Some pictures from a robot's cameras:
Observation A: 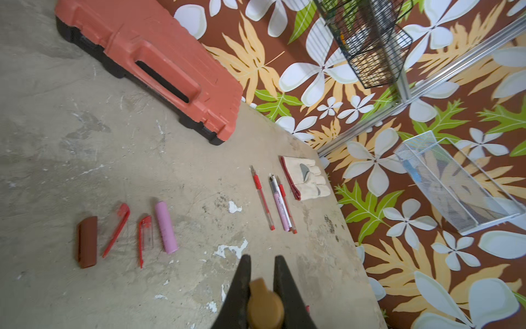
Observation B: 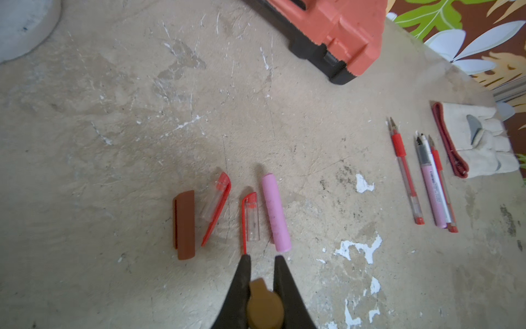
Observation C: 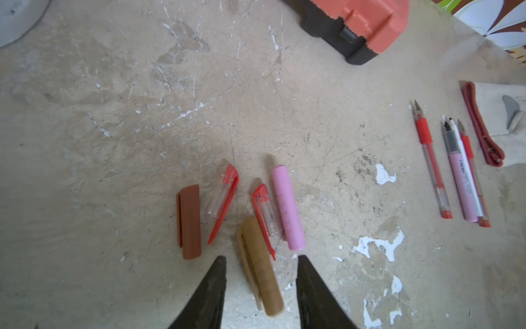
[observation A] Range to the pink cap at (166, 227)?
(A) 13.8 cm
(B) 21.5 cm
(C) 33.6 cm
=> B
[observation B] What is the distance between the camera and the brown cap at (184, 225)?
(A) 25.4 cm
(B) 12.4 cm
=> B
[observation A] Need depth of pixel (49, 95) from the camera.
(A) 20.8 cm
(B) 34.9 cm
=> A
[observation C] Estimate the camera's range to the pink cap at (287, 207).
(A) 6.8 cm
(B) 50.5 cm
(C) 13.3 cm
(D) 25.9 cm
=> C
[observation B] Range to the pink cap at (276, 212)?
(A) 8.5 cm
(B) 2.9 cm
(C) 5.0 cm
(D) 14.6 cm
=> D
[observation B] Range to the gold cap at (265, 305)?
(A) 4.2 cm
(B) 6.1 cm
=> B
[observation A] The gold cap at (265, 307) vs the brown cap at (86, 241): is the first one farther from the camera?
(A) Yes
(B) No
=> B
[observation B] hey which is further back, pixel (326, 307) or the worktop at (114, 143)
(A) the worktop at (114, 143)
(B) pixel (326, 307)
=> B
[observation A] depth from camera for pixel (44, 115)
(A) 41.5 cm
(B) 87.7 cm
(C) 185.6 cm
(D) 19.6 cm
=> D
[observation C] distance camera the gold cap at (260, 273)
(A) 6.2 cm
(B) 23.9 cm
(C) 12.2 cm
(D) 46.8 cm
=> C
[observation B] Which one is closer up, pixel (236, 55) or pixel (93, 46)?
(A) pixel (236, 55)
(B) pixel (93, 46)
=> B
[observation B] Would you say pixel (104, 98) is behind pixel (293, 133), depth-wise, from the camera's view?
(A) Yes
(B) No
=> B
